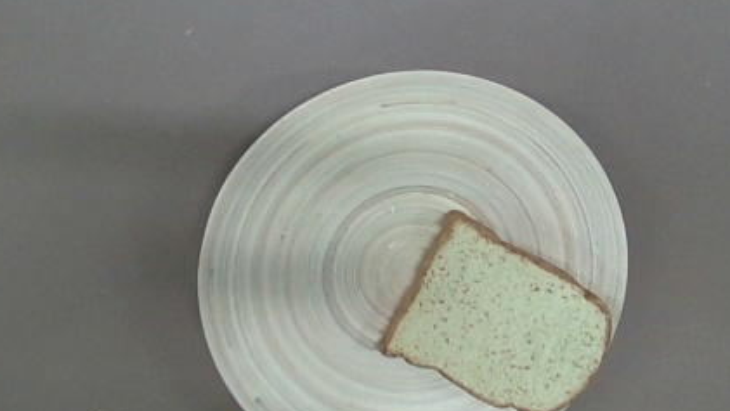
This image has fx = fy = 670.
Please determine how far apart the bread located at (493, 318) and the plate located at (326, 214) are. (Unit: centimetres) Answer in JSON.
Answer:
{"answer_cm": 13.8}
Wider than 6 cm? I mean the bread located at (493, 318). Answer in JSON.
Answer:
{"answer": true}
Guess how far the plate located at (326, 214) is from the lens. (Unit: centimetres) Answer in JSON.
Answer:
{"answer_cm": 47.0}
